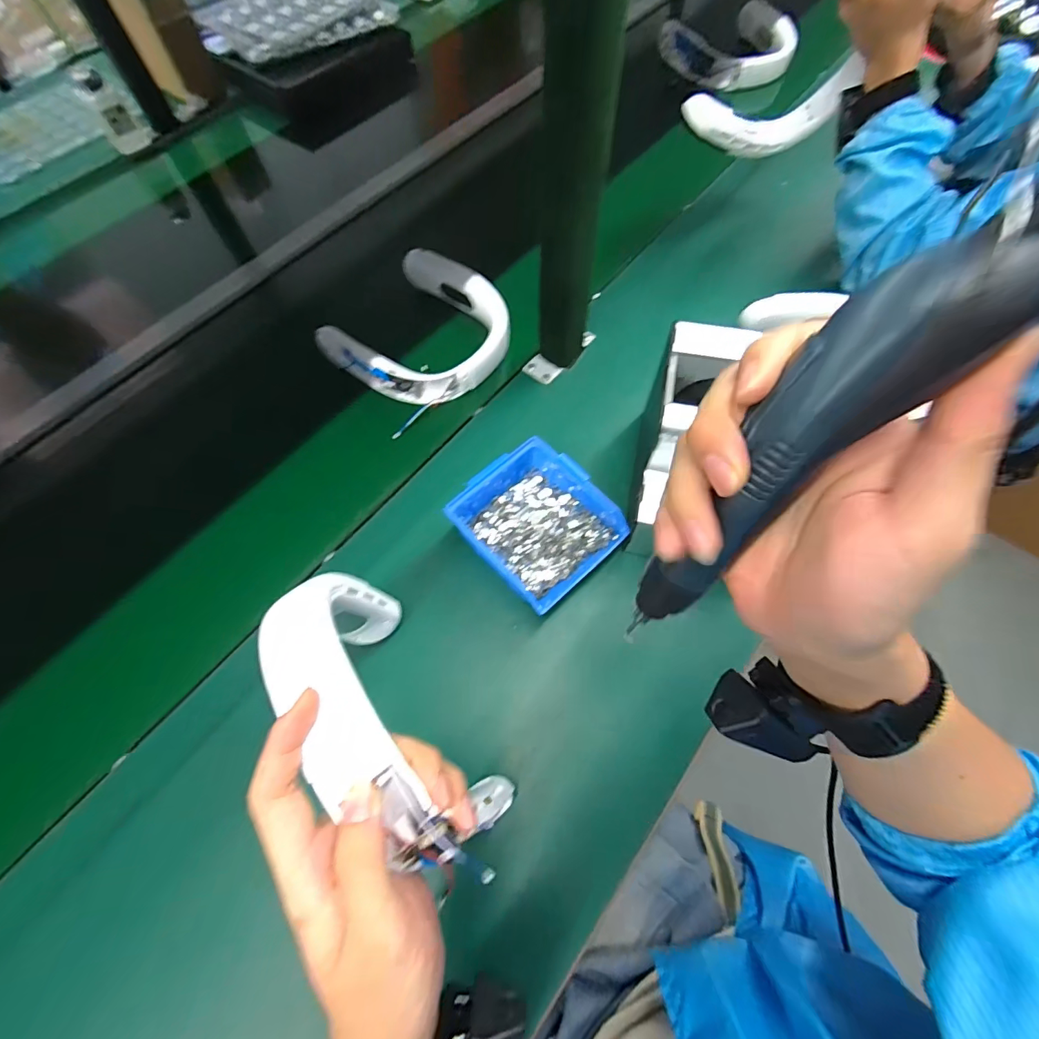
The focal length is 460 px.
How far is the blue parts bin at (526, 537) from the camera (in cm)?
45.9
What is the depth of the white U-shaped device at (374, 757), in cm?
31.7
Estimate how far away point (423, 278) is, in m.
0.567
